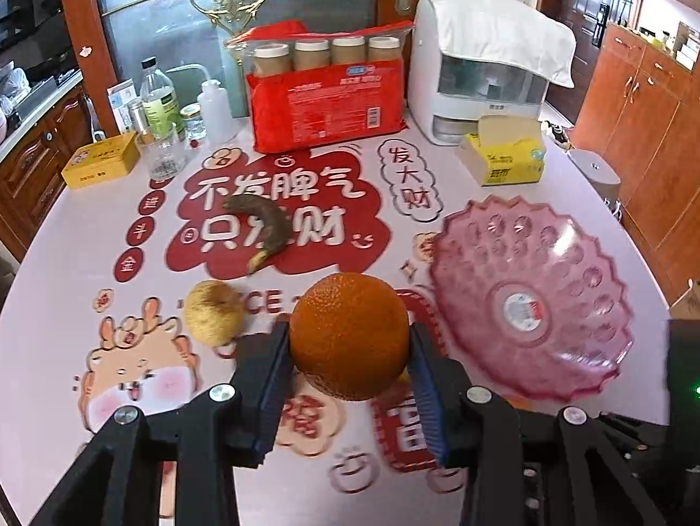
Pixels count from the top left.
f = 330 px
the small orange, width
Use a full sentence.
The true width of the small orange is 39 mm.

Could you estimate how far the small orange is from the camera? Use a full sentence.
The estimated depth of the small orange from the camera is 100 mm.

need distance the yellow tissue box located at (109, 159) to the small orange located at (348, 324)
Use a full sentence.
In the real scene, the yellow tissue box located at (109, 159) and the small orange located at (348, 324) are separated by 668 mm, point to point.

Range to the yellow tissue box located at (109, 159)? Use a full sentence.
The camera sees the yellow tissue box located at (109, 159) at a depth of 524 mm.

